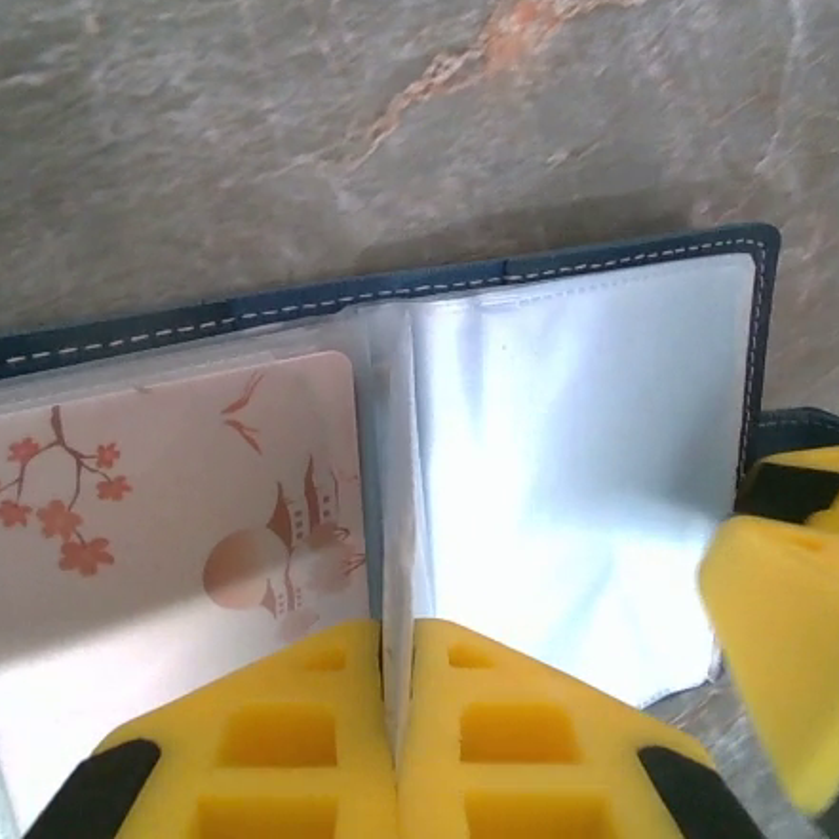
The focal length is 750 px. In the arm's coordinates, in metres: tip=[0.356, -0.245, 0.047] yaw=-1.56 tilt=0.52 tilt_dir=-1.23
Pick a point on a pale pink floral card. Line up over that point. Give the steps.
Pale pink floral card: pixel (136, 539)
Going straight down, the gripper lands at: (313, 562)
Error right in the image ≈ -0.026 m
Error up in the image ≈ 0.010 m
Image right, in the arm's axes = (cos(yaw), sin(yaw)) = (cos(-1.56), sin(-1.56)) = (0.011, -1.000)
Image up, in the arm's axes = (-sin(yaw), cos(yaw)) = (1.000, 0.011)
Move = error right × image right + error up × image up = -0.026 × (0.011, -1.000) + 0.010 × (1.000, 0.011) = (0.010, 0.026) m
Goal = tip + move = (0.356, -0.245) + (0.010, 0.026) = (0.366, -0.219) m
Distance to move = √(0.010² + 0.026²) = 0.028 m
Already lined up (within 0.02 m)? 0.028 ≥ 0.02, so no
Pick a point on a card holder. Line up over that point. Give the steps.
Card holder: pixel (550, 373)
Going straight down, the gripper lands at: (313, 562)
Error right in the image ≈ 0.041 m
Error up in the image ≈ 0.026 m
Image right, in the arm's axes = (cos(yaw), sin(yaw)) = (cos(-1.56), sin(-1.56)) = (0.011, -1.000)
Image up, in the arm's axes = (-sin(yaw), cos(yaw)) = (1.000, 0.011)
Move = error right × image right + error up × image up = 0.041 × (0.011, -1.000) + 0.026 × (1.000, 0.011) = (0.026, -0.041) m
Goal = tip + move = (0.356, -0.245) + (0.026, -0.041) = (0.382, -0.286) m
Distance to move = √(0.026² + (-0.041)²) = 0.049 m
Already lined up (within 0.02 m)? 0.049 ≥ 0.02, so no
